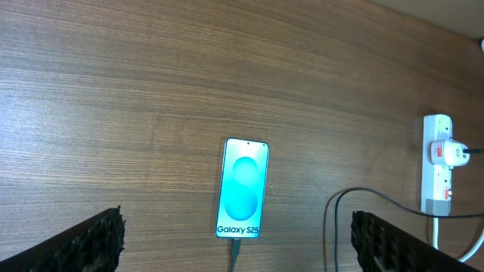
What is the length of the phone seen at (246, 153) at its widest or tallest, whichever is longer?
A) 14 centimetres B) 5 centimetres C) 7 centimetres D) 10 centimetres
=> A) 14 centimetres
narrower than 3 centimetres, the phone seen at (246, 153)?
A) Yes B) No
=> B) No
What's the z-distance of the phone seen at (246, 153) from the camera?
A) 26 centimetres B) 37 centimetres
=> B) 37 centimetres
